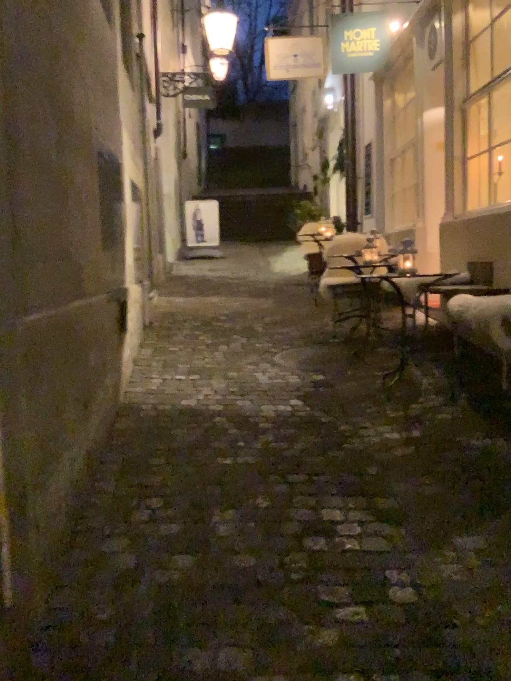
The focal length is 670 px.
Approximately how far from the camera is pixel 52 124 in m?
2.36

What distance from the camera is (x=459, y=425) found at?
3.55 m

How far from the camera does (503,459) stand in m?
3.08

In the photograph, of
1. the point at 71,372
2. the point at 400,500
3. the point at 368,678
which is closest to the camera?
the point at 368,678

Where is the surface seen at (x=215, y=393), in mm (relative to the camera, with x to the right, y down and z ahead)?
(-251, 331, 4204)

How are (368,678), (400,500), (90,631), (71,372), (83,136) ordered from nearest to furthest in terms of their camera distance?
(368,678) < (90,631) < (71,372) < (400,500) < (83,136)

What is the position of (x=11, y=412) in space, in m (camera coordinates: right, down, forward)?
(-0.64, 0.19, 1.76)

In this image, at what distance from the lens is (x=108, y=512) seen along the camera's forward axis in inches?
102

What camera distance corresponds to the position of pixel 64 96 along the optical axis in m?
2.56

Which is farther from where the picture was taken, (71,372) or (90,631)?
(71,372)

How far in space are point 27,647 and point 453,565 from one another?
1.36 meters

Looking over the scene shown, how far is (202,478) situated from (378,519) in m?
0.78

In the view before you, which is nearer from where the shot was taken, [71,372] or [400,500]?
[71,372]

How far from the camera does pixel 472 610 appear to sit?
206 centimetres

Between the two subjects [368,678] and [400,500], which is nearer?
[368,678]

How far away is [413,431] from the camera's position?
3520mm

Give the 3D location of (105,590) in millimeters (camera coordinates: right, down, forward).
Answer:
(-463, 772, 2103)

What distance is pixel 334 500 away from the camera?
2.77 m

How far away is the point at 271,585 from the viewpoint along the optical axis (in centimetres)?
217

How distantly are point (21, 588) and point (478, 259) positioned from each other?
4137 millimetres

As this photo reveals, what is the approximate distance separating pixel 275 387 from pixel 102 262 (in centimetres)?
149

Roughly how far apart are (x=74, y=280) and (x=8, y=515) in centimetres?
112

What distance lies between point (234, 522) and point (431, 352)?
107 inches
